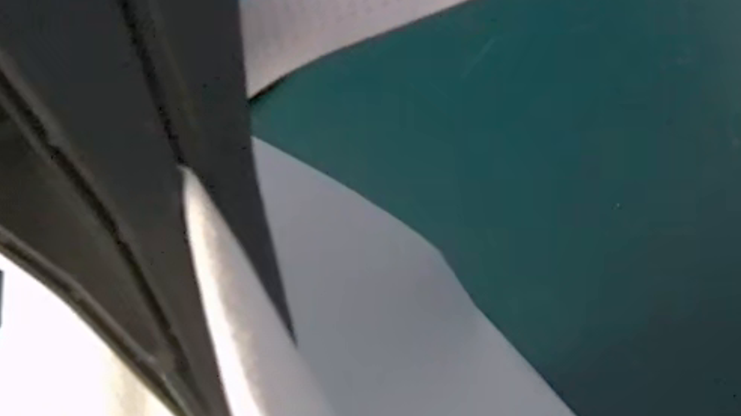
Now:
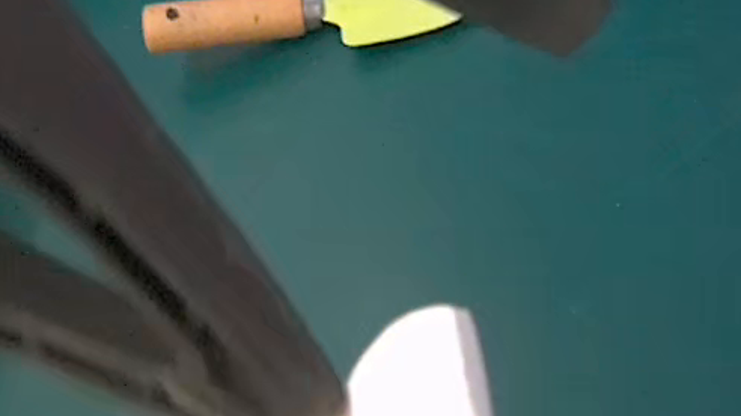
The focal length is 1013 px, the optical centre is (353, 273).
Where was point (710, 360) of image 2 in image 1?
[474, 222]
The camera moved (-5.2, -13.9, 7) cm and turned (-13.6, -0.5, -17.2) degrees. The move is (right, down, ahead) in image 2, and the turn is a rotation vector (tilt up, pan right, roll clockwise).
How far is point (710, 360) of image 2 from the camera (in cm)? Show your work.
In image 1: (474, 222)
Lens distortion: small
Without the rotation = (474, 222) rotated by (13.6, 0.5, 17.2) degrees = (534, 19)
Parallax in y = 19 − 360 = -341 px
Pixels from centre = 19 − 273 = -254 px
Depth = (focal length × move down − pixels from centre × move ahead) ÷ parallax = (1013 × (-13.9) − (-254) × 7) ÷ (-341) = (-14080.7 − (-1778)) ÷ (-341) = -12302.7 ÷ (-341) = 36.1 cm
